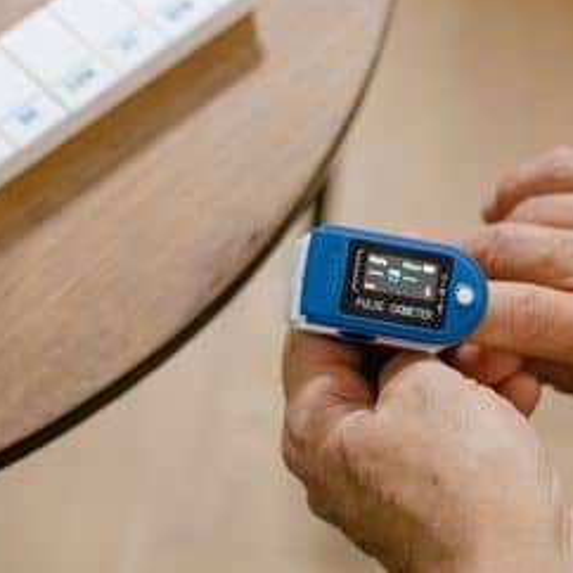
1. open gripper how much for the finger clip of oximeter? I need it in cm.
That'd be about 3.1 cm.
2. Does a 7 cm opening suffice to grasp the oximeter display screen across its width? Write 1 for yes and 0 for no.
1
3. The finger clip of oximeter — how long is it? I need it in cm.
5.7 cm, roughly.
